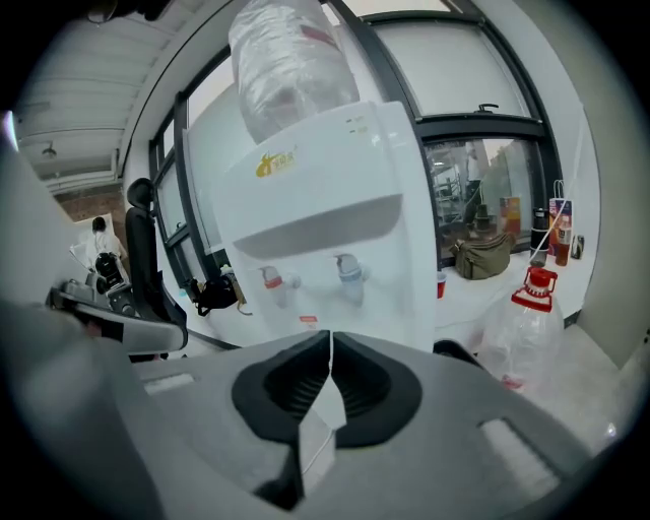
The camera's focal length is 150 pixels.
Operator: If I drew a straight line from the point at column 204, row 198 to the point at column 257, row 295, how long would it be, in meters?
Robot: The segment joining the point at column 204, row 198 and the point at column 257, row 295 has a length of 1.356 m.
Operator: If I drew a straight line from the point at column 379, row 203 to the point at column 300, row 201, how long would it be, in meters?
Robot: The segment joining the point at column 379, row 203 and the point at column 300, row 201 has a length of 0.085 m.
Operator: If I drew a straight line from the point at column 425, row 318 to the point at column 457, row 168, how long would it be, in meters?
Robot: The segment joining the point at column 425, row 318 and the point at column 457, row 168 has a length of 0.863 m.
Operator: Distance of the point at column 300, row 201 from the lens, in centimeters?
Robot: The z-distance from the camera to the point at column 300, row 201 is 16.3 cm.
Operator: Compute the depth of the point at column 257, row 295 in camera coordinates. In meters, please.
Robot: The point at column 257, row 295 is at a depth of 0.250 m.
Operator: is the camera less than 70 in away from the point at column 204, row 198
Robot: Yes
